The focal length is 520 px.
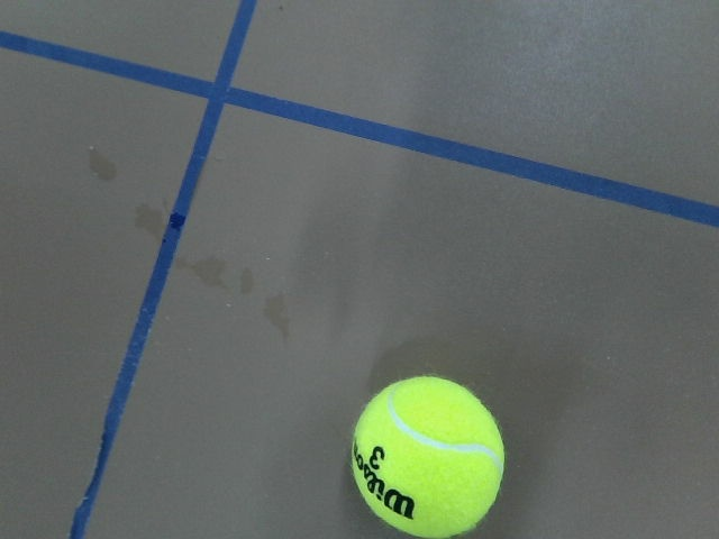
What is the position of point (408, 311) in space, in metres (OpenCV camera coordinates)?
(0.026, 0.024, 0.281)

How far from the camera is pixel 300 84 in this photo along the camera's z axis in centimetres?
29.8

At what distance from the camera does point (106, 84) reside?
0.32 m

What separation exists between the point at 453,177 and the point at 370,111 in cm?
6.0

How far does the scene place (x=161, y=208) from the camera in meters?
0.31

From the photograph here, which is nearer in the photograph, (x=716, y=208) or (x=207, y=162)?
(x=716, y=208)

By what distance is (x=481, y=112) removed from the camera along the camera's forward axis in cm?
28.1

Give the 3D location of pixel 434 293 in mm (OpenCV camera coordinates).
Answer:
(40, 14, 279)

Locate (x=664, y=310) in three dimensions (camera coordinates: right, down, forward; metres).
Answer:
(0.154, 0.022, 0.261)

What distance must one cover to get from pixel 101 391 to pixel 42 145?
157 millimetres

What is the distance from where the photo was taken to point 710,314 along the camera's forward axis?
0.26 metres

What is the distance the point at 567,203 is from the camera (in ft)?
0.89

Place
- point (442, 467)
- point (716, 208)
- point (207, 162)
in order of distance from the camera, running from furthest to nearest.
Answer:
point (207, 162) → point (716, 208) → point (442, 467)

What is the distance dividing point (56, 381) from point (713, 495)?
14.34 inches

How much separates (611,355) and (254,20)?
0.27 metres

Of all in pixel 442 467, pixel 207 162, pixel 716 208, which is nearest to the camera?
pixel 442 467

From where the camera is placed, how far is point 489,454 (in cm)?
21.9

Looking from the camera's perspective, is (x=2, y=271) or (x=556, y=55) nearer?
(x=556, y=55)

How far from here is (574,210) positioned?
270mm

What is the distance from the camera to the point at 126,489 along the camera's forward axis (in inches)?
11.84

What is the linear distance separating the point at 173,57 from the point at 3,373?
220 mm

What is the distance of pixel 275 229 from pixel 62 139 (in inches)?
5.91
